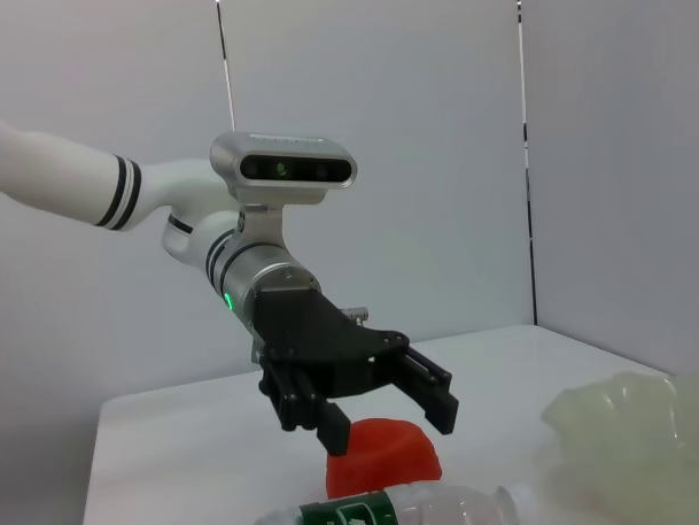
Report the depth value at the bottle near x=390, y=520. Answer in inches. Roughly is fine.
16 inches
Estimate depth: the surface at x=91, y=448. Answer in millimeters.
883 millimeters
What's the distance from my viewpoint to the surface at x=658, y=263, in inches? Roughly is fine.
30 inches
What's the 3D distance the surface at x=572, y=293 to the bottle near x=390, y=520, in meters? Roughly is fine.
0.59 meters
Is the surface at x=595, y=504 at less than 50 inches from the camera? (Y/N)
Y
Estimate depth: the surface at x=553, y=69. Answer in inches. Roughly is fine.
35 inches
